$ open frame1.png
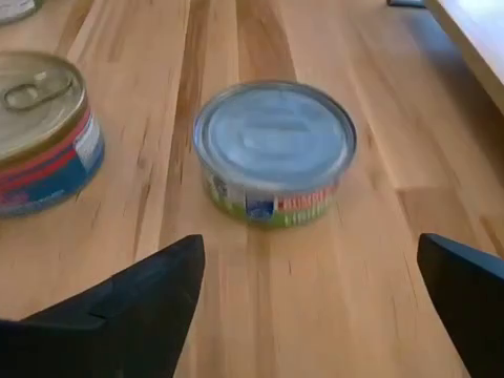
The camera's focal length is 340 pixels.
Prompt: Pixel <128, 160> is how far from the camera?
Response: ~208 millimetres

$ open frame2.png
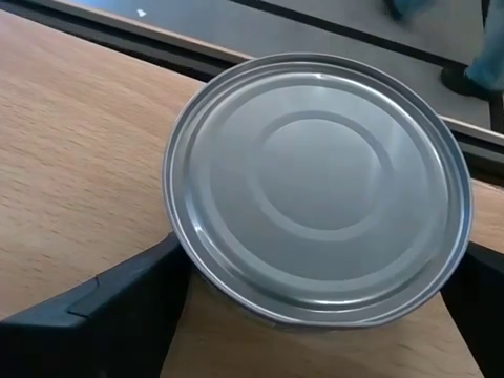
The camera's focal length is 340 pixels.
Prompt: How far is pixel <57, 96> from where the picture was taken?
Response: ~129 millimetres

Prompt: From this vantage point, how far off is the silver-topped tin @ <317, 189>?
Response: ~92 millimetres

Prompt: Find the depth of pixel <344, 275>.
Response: ~84 millimetres

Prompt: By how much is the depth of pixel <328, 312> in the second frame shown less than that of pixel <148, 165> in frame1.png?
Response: 125 millimetres

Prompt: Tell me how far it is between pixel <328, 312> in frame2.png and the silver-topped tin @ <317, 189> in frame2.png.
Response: ~32 millimetres

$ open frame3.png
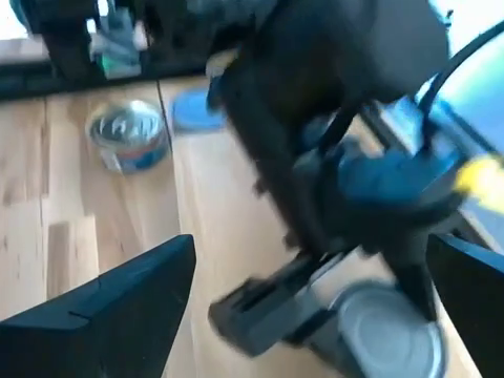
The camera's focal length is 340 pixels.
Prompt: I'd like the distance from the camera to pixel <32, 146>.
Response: ~439 millimetres

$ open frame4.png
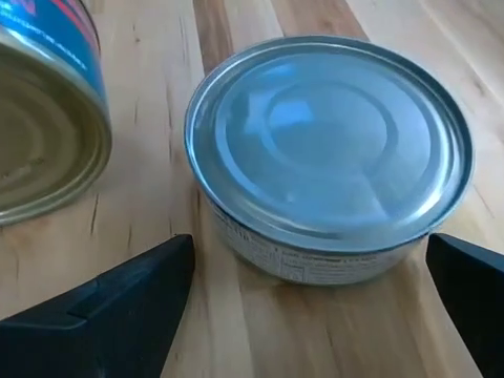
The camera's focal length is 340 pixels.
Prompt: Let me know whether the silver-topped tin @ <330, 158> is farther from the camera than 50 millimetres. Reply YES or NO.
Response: YES

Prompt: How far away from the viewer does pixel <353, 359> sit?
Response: ~96 millimetres

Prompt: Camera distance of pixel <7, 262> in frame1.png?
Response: ~168 millimetres

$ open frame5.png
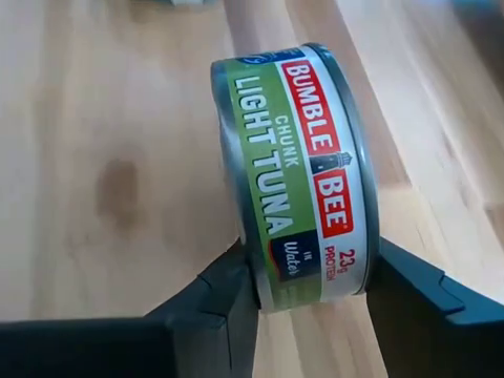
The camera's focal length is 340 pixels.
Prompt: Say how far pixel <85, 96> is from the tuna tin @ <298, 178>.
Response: ~139 millimetres

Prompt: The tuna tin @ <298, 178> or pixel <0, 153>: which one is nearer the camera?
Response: the tuna tin @ <298, 178>

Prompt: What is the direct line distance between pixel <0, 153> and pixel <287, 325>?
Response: ~141 millimetres

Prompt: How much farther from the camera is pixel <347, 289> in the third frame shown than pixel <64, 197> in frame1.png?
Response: 67 millimetres

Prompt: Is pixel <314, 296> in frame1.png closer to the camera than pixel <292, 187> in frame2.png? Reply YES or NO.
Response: NO

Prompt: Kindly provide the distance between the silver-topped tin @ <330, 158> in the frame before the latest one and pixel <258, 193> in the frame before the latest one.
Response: ~23 millimetres

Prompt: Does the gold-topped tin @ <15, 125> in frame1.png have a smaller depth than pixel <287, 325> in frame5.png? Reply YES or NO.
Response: NO

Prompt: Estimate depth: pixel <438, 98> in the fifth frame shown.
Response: ~228 millimetres

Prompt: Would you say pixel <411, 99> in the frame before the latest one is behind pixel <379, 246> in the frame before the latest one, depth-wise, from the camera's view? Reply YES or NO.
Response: YES

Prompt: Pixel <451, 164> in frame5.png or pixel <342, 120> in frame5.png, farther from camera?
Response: pixel <451, 164> in frame5.png

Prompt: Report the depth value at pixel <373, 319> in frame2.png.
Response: ~79 millimetres

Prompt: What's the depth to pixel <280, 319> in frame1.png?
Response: ~151 millimetres

